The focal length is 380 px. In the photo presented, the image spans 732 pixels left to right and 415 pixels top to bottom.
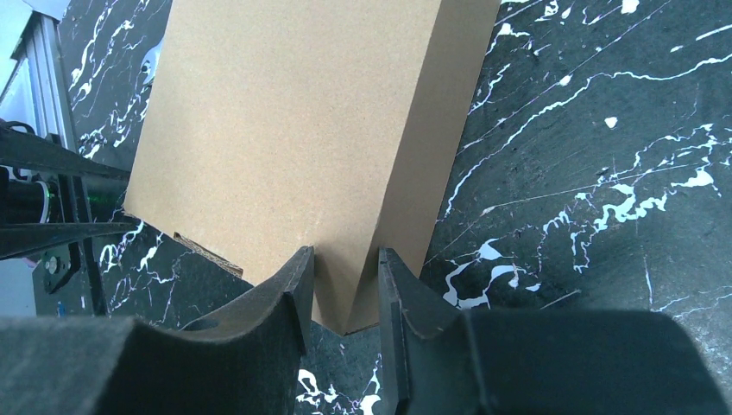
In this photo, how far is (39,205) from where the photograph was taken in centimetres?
42.1

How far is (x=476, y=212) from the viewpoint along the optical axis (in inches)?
7.05

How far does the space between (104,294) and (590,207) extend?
42.1cm

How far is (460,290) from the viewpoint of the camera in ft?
0.589

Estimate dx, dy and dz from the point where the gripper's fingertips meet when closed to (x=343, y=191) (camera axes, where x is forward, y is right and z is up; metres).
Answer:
(-0.003, -0.001, 0.025)

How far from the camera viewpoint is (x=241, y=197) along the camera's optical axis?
174 millimetres

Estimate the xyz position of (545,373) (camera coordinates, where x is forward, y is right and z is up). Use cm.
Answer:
(3.0, 1.5, -1.3)

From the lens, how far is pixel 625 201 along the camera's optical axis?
0.148 meters

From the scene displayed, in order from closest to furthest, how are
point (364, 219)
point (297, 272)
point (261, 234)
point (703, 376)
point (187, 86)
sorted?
point (703, 376), point (297, 272), point (364, 219), point (261, 234), point (187, 86)

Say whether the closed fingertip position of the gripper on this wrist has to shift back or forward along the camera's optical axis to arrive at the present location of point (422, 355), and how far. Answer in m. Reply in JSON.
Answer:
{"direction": "back", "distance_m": 0.101}

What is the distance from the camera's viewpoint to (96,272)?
382 mm

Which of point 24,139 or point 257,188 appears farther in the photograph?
point 24,139

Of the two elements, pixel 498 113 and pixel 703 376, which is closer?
pixel 703 376

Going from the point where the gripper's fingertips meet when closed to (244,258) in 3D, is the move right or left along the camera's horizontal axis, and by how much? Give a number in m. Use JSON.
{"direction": "left", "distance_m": 0.047}

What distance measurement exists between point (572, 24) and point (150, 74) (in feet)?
1.187

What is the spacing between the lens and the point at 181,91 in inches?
8.11

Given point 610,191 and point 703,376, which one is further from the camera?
point 610,191

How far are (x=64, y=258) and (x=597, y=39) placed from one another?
521 mm

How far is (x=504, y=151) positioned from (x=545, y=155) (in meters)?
0.018

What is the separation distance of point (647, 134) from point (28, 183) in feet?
1.876

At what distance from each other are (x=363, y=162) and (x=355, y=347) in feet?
0.374

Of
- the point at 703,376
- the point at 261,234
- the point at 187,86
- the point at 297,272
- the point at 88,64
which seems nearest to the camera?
the point at 703,376

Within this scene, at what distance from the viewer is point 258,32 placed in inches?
7.00

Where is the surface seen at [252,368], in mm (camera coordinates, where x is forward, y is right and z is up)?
(62, -19, -26)

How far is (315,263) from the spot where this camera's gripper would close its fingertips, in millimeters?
13

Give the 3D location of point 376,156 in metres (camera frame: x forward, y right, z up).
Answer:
(0.141, 0.004, 0.021)

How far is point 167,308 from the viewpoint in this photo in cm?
30.7
